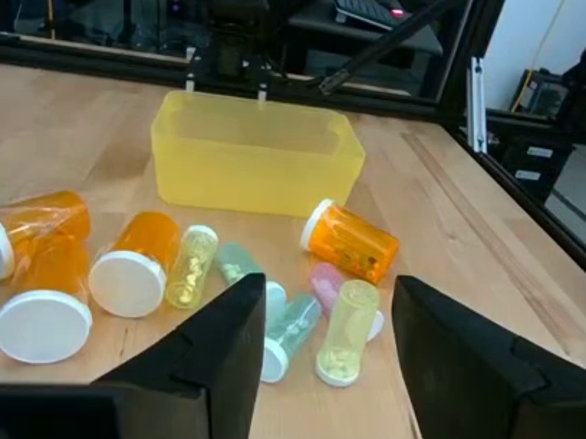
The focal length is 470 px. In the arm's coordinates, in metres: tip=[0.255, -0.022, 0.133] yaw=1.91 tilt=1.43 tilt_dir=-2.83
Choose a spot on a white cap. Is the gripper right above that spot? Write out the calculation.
White cap: pixel (43, 322)
Where the gripper would land: below the image
Error right in the image ≈ -0.118 m
Error up in the image ≈ 0.096 m
Image right, in the arm's axes = (cos(yaw), sin(yaw)) = (cos(1.91), sin(1.91)) = (-0.333, 0.943)
Image up, in the arm's axes = (-sin(yaw), cos(yaw)) = (-0.943, -0.333)
Move = error right × image right + error up × image up = -0.118 × (-0.333, 0.943) + 0.096 × (-0.943, -0.333) = (-0.051, -0.143) m
Goal = tip + move = (0.255, -0.022) + (-0.051, -0.143) = (0.204, -0.165) m
Length of the move = √((-0.051)² + (-0.143)²) = 0.152 m
Lined up (within 0.02 m)? 0.152 ≥ 0.02, so no
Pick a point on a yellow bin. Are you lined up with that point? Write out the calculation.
Yellow bin: pixel (250, 155)
Where the gripper would land: below the image
Error right in the image ≈ -0.030 m
Error up in the image ≈ 0.278 m
Image right, in the arm's axes = (cos(yaw), sin(yaw)) = (cos(1.91), sin(1.91)) = (-0.333, 0.943)
Image up, in the arm's axes = (-sin(yaw), cos(yaw)) = (-0.943, -0.333)
Move = error right × image right + error up × image up = -0.030 × (-0.333, 0.943) + 0.278 × (-0.943, -0.333) = (-0.252, -0.121) m
Goal = tip + move = (0.255, -0.022) + (-0.252, -0.121) = (0.003, -0.143) m
Length of the move = √((-0.252)² + (-0.121)²) = 0.280 m
Lined up (within 0.02 m)? 0.280 ≥ 0.02, so no
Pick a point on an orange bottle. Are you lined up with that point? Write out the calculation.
Orange bottle: pixel (343, 240)
Where the gripper would land: below the image
Error right in the image ≈ 0.052 m
Error up in the image ≈ 0.223 m
Image right, in the arm's axes = (cos(yaw), sin(yaw)) = (cos(1.91), sin(1.91)) = (-0.333, 0.943)
Image up, in the arm's axes = (-sin(yaw), cos(yaw)) = (-0.943, -0.333)
Move = error right × image right + error up × image up = 0.052 × (-0.333, 0.943) + 0.223 × (-0.943, -0.333) = (-0.228, -0.025) m
Goal = tip + move = (0.255, -0.022) + (-0.228, -0.025) = (0.027, -0.047) m
Length of the move = √((-0.228)² + (-0.025)²) = 0.229 m
Lined up (within 0.02 m)? 0.229 ≥ 0.02, so no
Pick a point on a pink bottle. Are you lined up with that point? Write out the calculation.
Pink bottle: pixel (328, 279)
Where the gripper would land: below the image
Error right in the image ≈ 0.043 m
Error up in the image ≈ 0.196 m
Image right, in the arm's axes = (cos(yaw), sin(yaw)) = (cos(1.91), sin(1.91)) = (-0.333, 0.943)
Image up, in the arm's axes = (-sin(yaw), cos(yaw)) = (-0.943, -0.333)
Move = error right × image right + error up × image up = 0.043 × (-0.333, 0.943) + 0.196 × (-0.943, -0.333) = (-0.199, -0.025) m
Goal = tip + move = (0.255, -0.022) + (-0.199, -0.025) = (0.056, -0.047) m
Length of the move = √((-0.199)² + (-0.025)²) = 0.201 m
Lined up (within 0.02 m)? 0.201 ≥ 0.02, so no
